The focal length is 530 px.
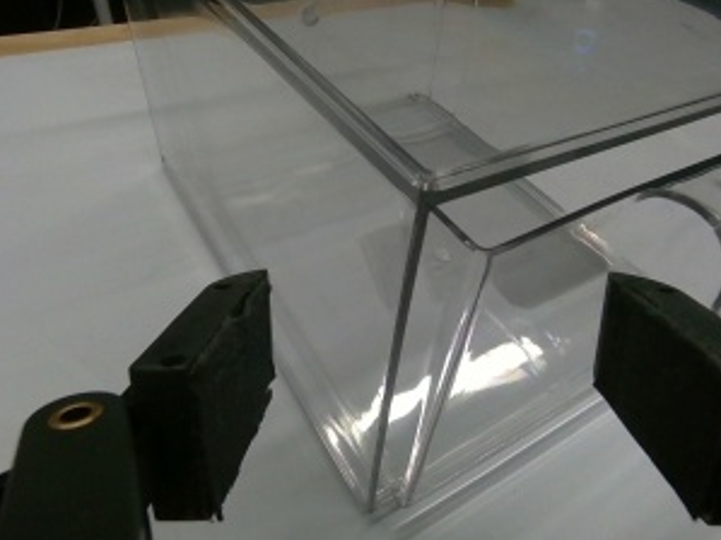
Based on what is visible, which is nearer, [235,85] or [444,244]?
[444,244]

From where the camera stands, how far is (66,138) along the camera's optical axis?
0.858ft

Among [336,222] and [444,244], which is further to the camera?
[336,222]

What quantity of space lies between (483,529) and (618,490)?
0.045 m

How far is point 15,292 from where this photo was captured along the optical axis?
0.193 meters

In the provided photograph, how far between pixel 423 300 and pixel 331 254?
0.095 ft

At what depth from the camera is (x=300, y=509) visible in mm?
146

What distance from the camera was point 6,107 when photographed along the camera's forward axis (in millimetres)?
277

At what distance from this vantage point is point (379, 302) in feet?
0.294

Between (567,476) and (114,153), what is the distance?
0.782 feet

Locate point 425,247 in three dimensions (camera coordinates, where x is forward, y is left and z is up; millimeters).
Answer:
(74, -9, 3)

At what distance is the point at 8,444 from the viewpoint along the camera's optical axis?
154mm

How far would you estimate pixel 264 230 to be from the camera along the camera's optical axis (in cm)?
14.5

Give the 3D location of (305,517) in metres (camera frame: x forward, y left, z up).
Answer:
(0.145, 0.015, -0.069)

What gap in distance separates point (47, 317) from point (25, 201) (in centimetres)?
7.0

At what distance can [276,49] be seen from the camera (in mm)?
85

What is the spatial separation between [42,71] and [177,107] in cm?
17.7

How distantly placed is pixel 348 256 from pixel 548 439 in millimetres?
108

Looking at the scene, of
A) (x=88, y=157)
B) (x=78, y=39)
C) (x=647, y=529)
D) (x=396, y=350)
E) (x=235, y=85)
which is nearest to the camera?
(x=396, y=350)

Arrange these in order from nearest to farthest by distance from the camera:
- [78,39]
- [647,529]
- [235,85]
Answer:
[235,85]
[647,529]
[78,39]

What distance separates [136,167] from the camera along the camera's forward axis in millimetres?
249

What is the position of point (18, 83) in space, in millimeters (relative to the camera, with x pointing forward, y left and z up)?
(296, 188, 103)
